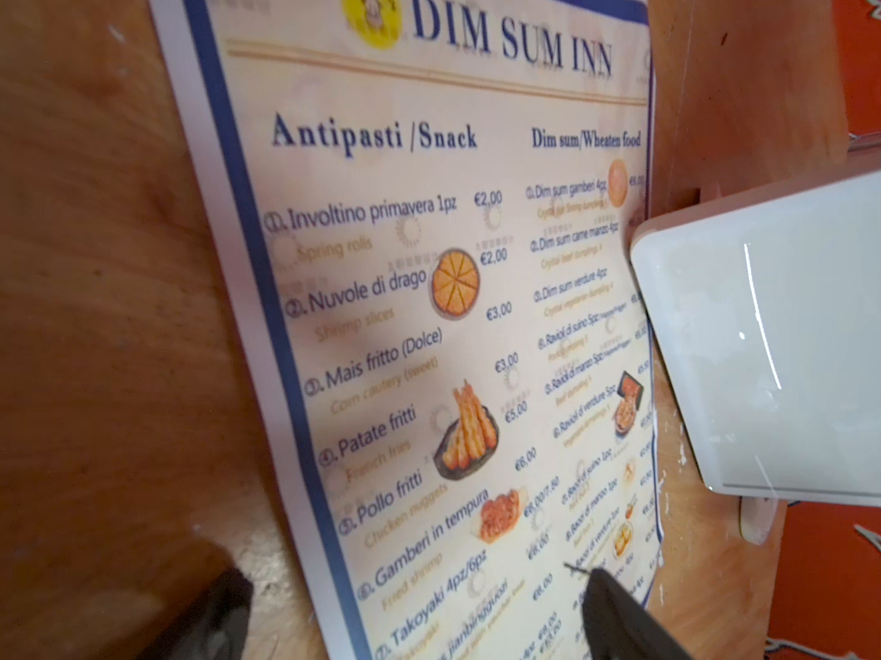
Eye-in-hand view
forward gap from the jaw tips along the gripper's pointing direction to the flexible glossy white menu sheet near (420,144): 6.2cm
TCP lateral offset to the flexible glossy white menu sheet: right 0.2cm
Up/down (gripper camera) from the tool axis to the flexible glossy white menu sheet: up
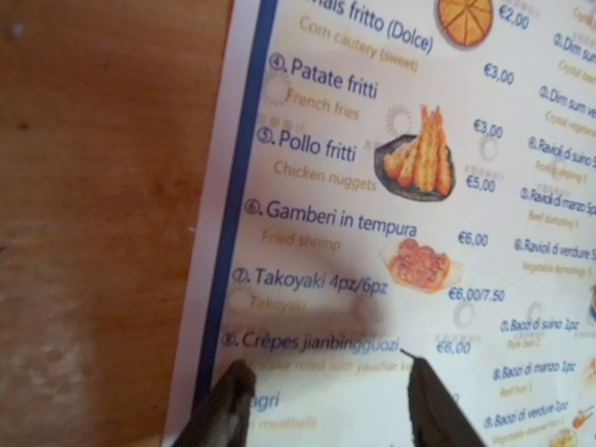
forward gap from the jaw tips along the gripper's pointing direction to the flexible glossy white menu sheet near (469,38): 5.1cm
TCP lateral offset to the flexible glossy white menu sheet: right 4.4cm
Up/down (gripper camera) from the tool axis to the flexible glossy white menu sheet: up
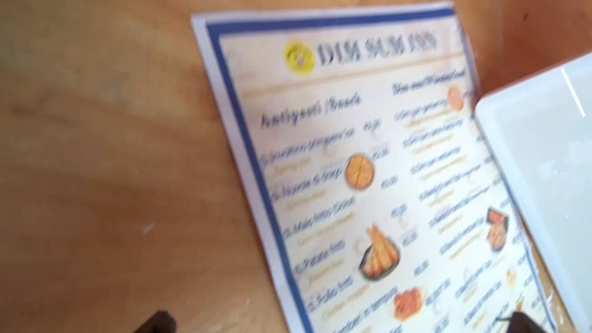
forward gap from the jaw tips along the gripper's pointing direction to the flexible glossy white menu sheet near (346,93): 12.4cm
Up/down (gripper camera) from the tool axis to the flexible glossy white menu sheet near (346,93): up
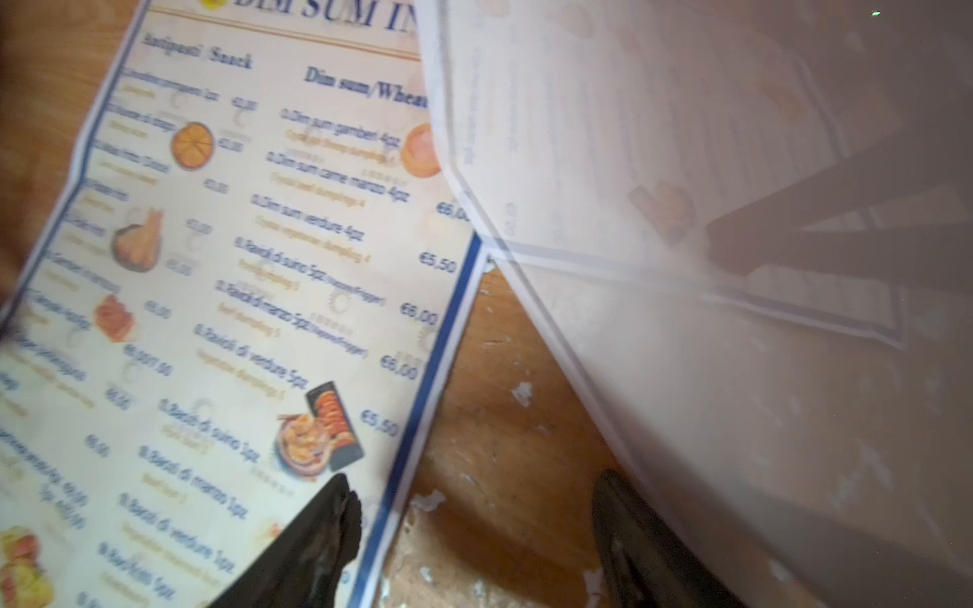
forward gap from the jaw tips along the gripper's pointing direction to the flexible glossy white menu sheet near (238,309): 5.3cm
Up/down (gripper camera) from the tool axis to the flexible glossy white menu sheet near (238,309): up
